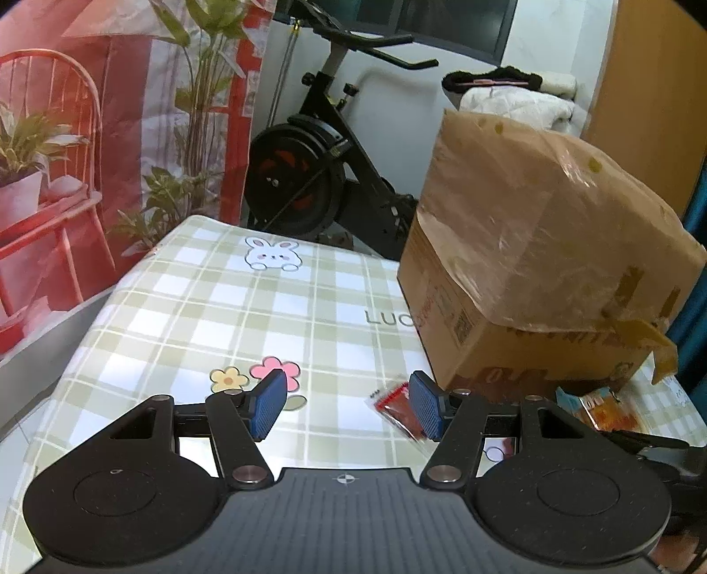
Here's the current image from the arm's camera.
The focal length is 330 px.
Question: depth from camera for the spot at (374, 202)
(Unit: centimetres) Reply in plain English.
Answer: I'd say 105.0 cm.

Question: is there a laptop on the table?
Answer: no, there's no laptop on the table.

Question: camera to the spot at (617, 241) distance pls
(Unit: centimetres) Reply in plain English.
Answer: Around 16.5 cm.

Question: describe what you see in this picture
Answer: a black gripper with blue fingertips faces a table with a checked cover, where a big cardboard box and a couple of small packets sit, with exercise equipment and a plant-printed backdrop behind.

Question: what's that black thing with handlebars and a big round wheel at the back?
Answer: it's an exercise bike.

